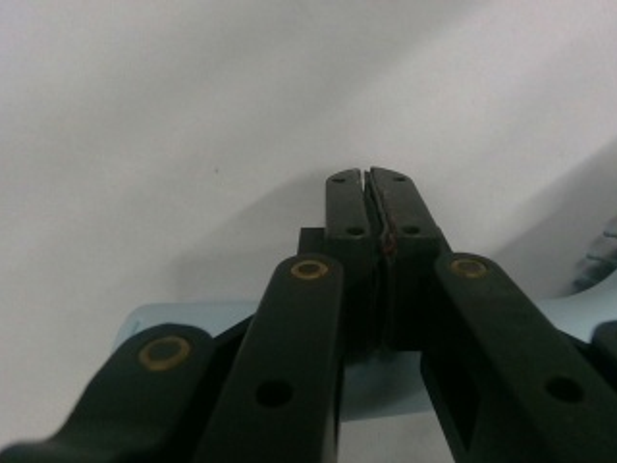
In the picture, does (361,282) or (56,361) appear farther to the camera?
(56,361)

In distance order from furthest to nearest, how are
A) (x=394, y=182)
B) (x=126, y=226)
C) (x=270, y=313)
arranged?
(x=126, y=226) → (x=394, y=182) → (x=270, y=313)

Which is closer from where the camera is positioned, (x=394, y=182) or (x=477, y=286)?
(x=477, y=286)

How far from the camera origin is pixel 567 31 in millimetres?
107

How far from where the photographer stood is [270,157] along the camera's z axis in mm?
114

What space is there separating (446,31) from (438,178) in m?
0.039

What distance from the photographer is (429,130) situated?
0.111 metres

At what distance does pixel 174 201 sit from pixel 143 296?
2.7 cm

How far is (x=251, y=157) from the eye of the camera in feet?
0.376

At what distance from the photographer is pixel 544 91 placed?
10.8cm

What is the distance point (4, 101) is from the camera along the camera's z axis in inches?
4.67

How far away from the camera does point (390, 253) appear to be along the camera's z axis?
0.081 m

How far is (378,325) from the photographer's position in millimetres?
87

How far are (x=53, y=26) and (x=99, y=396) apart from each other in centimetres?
10.6

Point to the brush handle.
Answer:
(211, 315)

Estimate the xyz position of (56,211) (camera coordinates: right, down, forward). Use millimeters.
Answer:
(-68, -5, 119)

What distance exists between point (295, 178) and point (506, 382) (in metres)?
0.077

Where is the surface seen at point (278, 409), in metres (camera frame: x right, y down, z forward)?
(-0.003, 0.021, 0.050)
